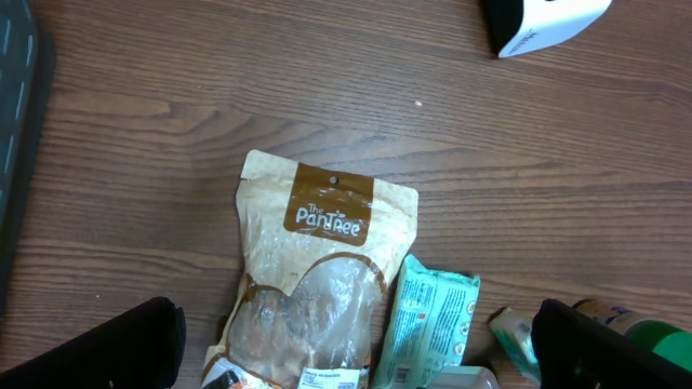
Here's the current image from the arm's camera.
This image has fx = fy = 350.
depth to the point at (129, 155) (inches):
11.3
line length the point at (606, 319) to the point at (270, 205) (inches):
12.6
range the point at (130, 254) to the point at (129, 155) (inches):
3.2
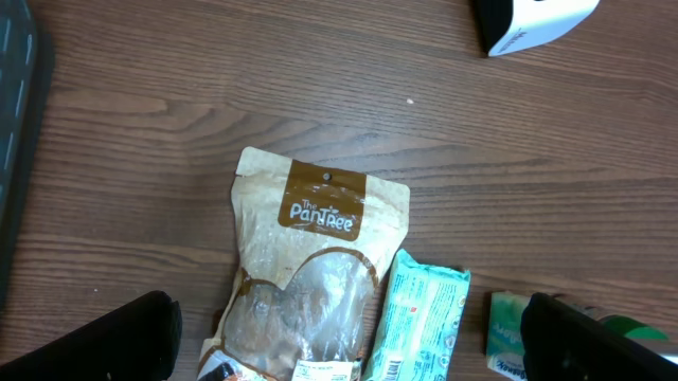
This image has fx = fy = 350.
depth to the point at (269, 38) (inches):
12.1
line length the point at (394, 278) to the point at (560, 16) (inches):
10.5
range the point at (97, 66) to the point at (639, 135) (inches):
21.2
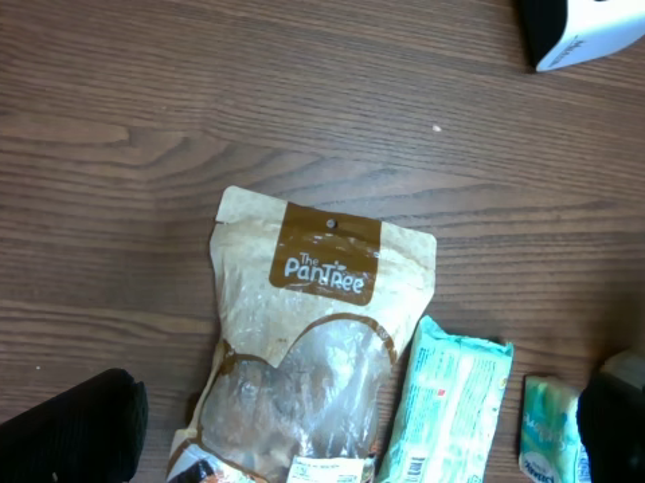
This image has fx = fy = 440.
depth to the point at (585, 439) (inches):
3.5
line length the point at (192, 395) to the point at (137, 369) (inches):
1.6
range the point at (321, 108) to the point at (39, 74) (inches):
7.4
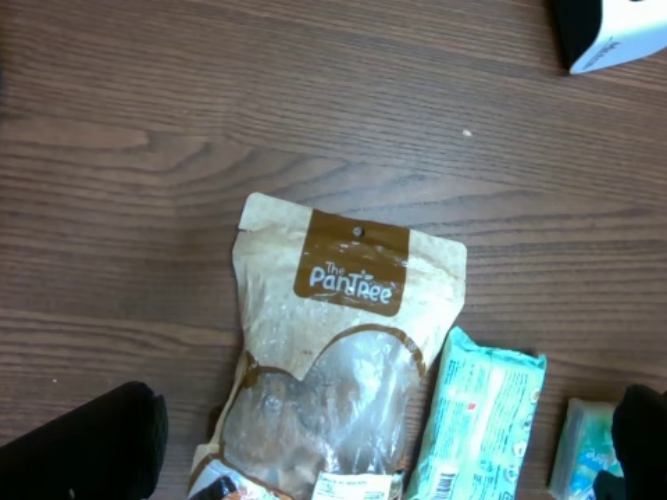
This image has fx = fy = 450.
depth to the point at (386, 438) (inches):
11.4
line length the point at (649, 59) to the point at (539, 259) (inches):
7.3
range the point at (232, 28) to the point at (386, 438) (inches):
11.4
